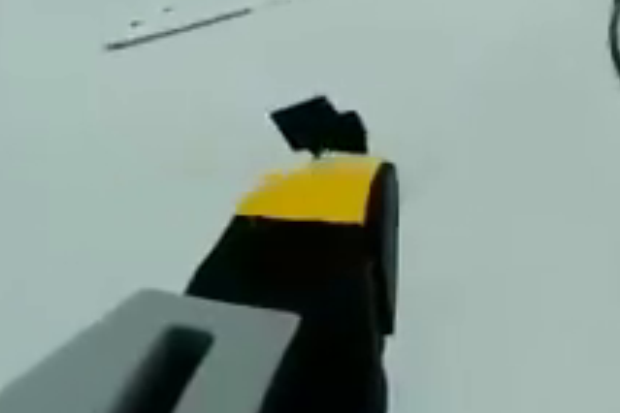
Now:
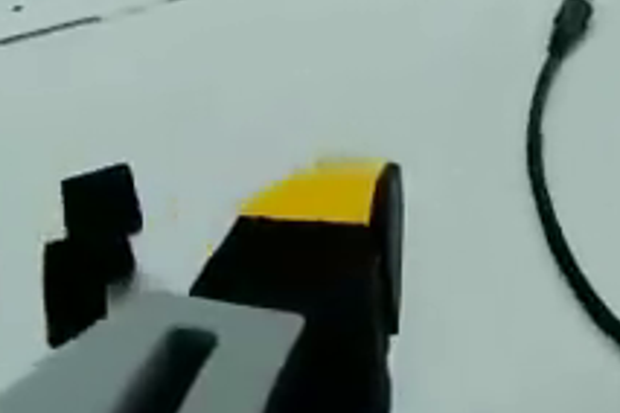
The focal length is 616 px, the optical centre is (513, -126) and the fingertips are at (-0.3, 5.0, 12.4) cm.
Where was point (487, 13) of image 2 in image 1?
[539, 20]
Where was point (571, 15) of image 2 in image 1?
out of view
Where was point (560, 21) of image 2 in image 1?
out of view
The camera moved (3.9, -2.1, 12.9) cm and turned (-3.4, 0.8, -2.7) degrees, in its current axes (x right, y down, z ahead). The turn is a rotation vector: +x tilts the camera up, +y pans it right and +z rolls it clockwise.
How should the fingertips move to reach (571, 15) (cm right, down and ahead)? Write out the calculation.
Same point in image 1: out of view, so can't triangulate
Depth ≈ 30.3 cm
Right of the camera ≈ 2.9 cm
Down from the camera ≈ 7.1 cm
Offset = (right, down, depth) − fingertips = (2.9, 7.1, 30.3) − (-0.3, 5.0, 12.4) = (3.2, 2.1, 17.9) cm
Would the fingertips close on that exact spot? no
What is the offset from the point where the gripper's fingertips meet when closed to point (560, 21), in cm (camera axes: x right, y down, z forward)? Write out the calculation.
Same point in image 1: out of view, so can't triangulate
Depth ≈ 29.9 cm
Right of the camera ≈ 2.3 cm
Down from the camera ≈ 7.3 cm
Offset = (right, down, depth) − fingertips = (2.3, 7.3, 29.9) − (-0.3, 5.0, 12.4) = (2.6, 2.3, 17.5) cm
Would the fingertips close on that exact spot? no
